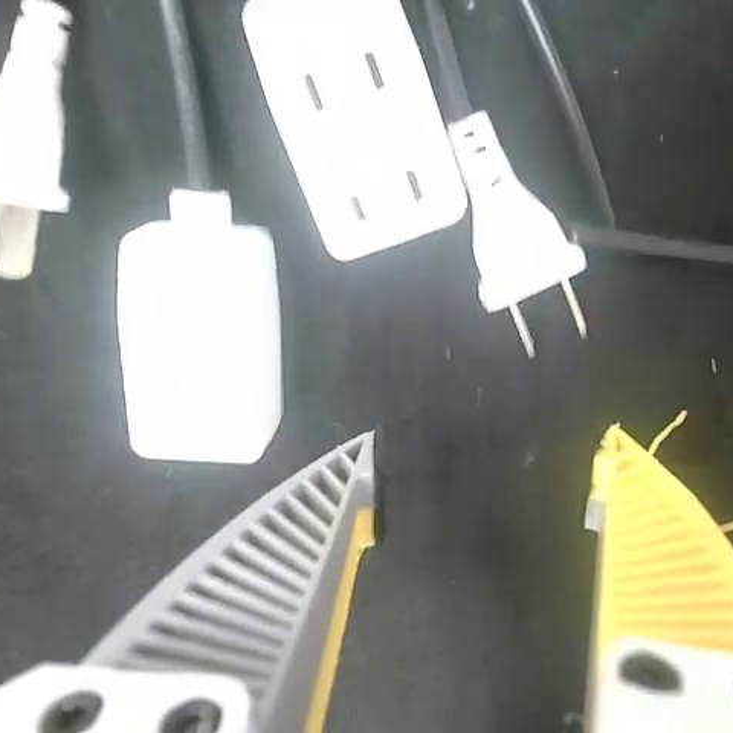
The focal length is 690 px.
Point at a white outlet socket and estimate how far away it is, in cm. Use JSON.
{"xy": [353, 124], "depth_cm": 13.4}
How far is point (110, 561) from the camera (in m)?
0.18
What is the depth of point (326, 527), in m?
0.10
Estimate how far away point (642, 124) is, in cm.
14.6
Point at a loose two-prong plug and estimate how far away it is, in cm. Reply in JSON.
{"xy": [516, 252], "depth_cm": 14.6}
